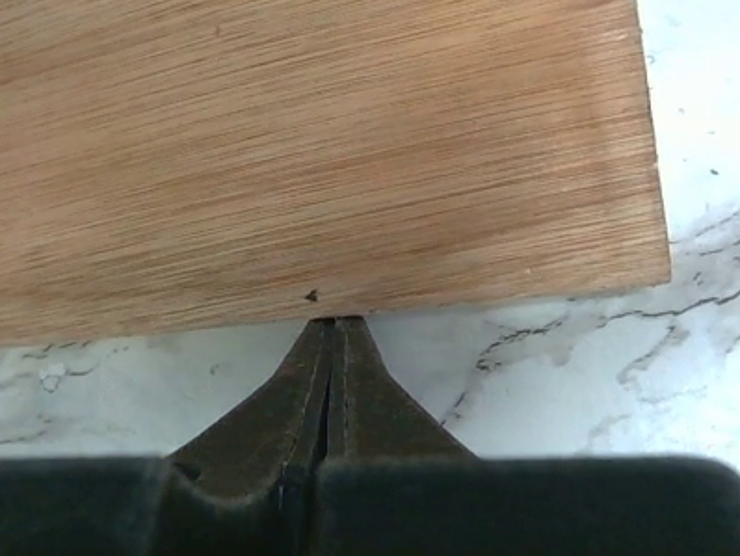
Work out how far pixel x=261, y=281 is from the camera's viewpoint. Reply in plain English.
The camera sees pixel x=261, y=281 at a depth of 5.7 in.

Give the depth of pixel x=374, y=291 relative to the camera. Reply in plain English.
The estimated depth of pixel x=374, y=291 from the camera is 5.5 in.

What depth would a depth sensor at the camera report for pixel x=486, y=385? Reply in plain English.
From the viewpoint of this photo, pixel x=486, y=385 is 5.8 in away.

